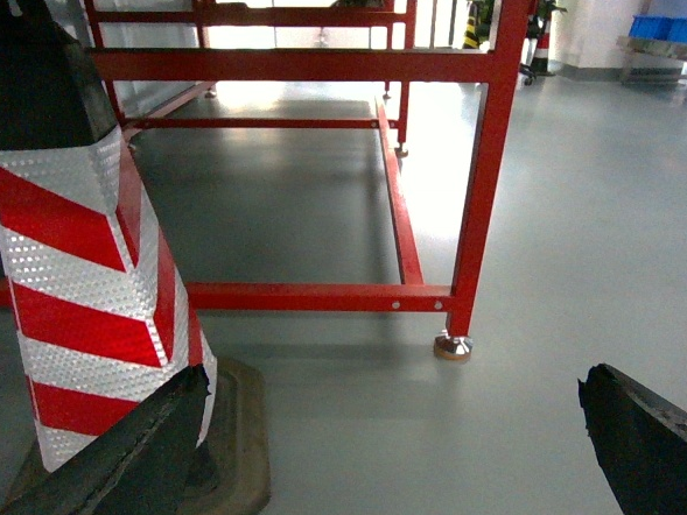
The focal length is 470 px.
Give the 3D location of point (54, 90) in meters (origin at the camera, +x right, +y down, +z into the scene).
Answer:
(-0.265, -0.153, 0.436)

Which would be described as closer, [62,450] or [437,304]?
[62,450]

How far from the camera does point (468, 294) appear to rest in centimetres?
89.0

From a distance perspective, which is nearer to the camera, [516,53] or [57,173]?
[57,173]

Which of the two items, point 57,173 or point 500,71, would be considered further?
point 500,71

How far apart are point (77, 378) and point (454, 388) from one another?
637mm

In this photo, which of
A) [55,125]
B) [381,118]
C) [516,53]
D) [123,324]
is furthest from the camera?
[381,118]

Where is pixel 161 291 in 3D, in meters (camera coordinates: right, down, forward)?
(-0.216, 0.041, 0.557)

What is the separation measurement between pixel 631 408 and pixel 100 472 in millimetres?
90

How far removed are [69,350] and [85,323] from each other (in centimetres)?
4.0

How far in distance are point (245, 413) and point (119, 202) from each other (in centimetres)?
43.7

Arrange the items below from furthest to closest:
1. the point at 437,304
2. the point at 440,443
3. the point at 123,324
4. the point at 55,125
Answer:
the point at 437,304, the point at 440,443, the point at 123,324, the point at 55,125

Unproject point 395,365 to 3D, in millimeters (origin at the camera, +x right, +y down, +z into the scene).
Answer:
(107, 221, 949)

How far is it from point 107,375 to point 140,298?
4.03 inches

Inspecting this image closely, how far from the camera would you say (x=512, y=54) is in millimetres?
654

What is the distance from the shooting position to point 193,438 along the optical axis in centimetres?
9.2

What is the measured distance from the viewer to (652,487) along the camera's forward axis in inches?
3.08

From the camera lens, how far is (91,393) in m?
0.534

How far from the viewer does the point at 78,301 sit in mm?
498

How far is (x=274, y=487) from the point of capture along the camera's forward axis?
690mm

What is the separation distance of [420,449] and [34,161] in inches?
26.09

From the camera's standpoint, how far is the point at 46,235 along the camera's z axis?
0.474 meters

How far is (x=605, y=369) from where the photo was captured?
0.093m
